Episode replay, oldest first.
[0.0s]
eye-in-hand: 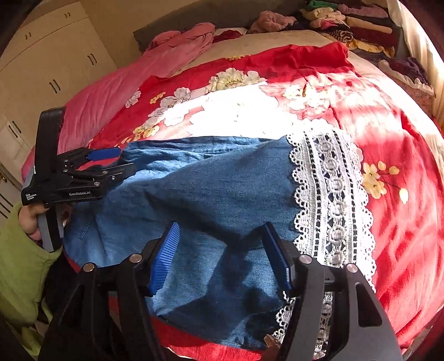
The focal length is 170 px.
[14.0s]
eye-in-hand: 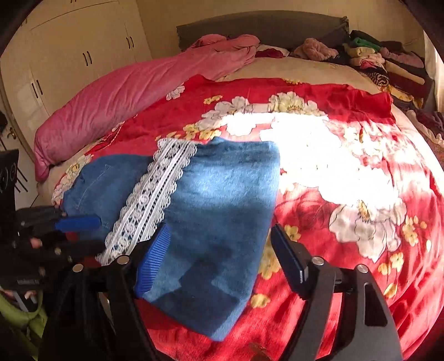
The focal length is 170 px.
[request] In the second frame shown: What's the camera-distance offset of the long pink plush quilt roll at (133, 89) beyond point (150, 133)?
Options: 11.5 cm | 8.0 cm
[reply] 11.5 cm
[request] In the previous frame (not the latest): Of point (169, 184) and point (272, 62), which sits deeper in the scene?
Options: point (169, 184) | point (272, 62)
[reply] point (272, 62)
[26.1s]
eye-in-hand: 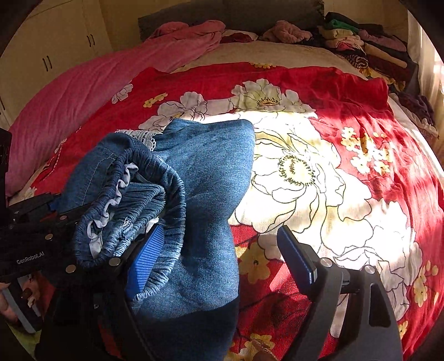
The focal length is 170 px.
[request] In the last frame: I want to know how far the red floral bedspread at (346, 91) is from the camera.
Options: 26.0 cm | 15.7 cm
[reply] 26.0 cm
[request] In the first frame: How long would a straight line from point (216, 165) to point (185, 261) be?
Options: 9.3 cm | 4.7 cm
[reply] 9.3 cm
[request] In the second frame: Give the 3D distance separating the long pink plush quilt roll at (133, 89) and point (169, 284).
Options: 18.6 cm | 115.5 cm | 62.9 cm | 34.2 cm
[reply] 62.9 cm
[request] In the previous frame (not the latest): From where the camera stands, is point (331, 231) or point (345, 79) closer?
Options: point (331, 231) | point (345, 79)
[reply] point (331, 231)
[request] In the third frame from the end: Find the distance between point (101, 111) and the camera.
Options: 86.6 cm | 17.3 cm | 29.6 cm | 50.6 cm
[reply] 50.6 cm
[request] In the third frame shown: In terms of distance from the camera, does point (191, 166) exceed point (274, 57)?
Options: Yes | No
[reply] No
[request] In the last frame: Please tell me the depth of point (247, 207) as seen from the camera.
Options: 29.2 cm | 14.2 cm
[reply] 14.2 cm
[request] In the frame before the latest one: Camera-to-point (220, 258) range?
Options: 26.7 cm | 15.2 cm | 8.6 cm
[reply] 15.2 cm
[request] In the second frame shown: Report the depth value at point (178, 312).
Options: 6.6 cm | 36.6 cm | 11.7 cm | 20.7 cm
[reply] 11.7 cm
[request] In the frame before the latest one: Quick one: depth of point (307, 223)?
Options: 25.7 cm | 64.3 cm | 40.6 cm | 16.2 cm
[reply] 16.2 cm
